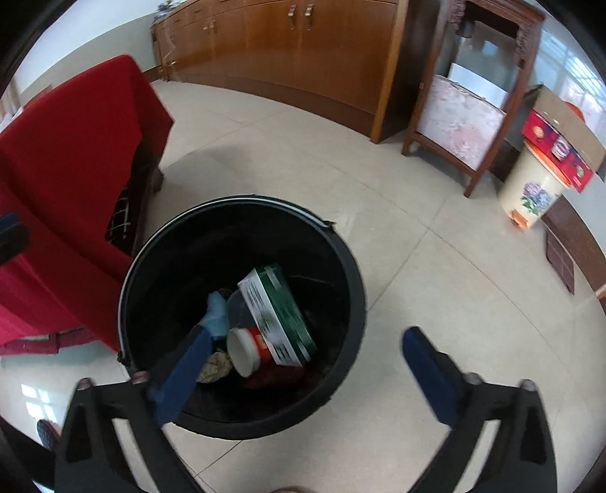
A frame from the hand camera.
Input: How far back from the spot at x=270, y=362 is the spot at x=367, y=330 along the optical axis, in centimeters?
Output: approximately 12.4 cm
Input: Who's farther from the camera here, the spot at x=217, y=324 or the spot at x=150, y=100?
Output: the spot at x=150, y=100
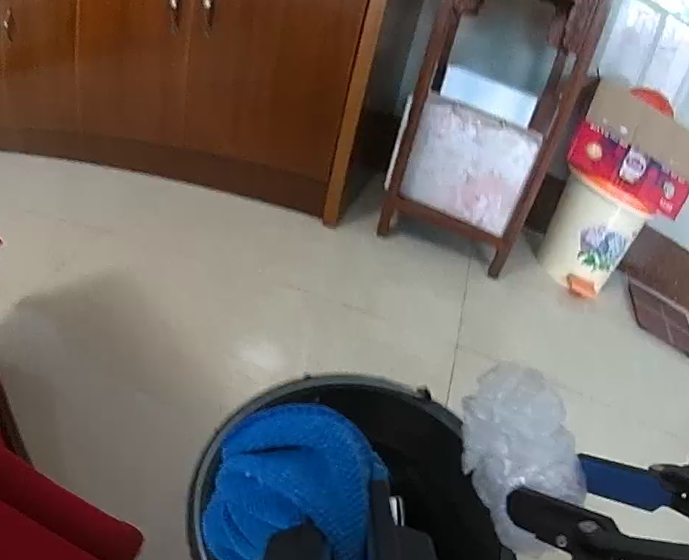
Input: How far back from the spot at x=500, y=520 is the spot at x=21, y=302 along the optical axis, in centimeters?
Output: approximately 52.4 cm
Input: Who's farther from the camera here, the spot at x=638, y=380 or the spot at x=66, y=89?
Output: the spot at x=66, y=89
